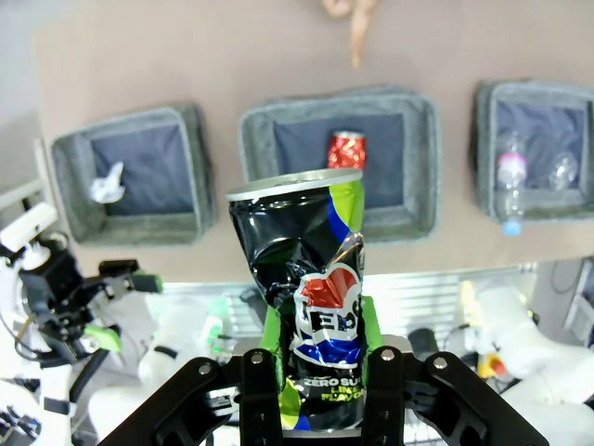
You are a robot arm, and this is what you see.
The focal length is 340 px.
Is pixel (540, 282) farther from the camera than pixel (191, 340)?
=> yes
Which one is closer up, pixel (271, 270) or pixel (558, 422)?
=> I'd say pixel (271, 270).
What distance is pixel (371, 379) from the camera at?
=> 9 cm or so.
